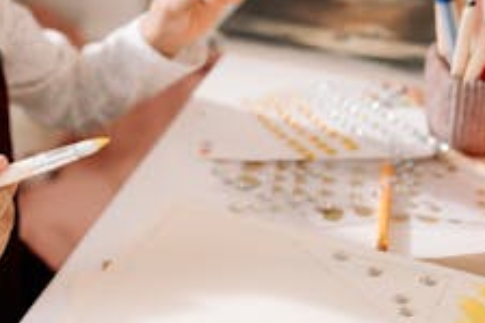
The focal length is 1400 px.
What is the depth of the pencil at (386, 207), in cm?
95.1
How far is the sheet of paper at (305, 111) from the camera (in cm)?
108.8
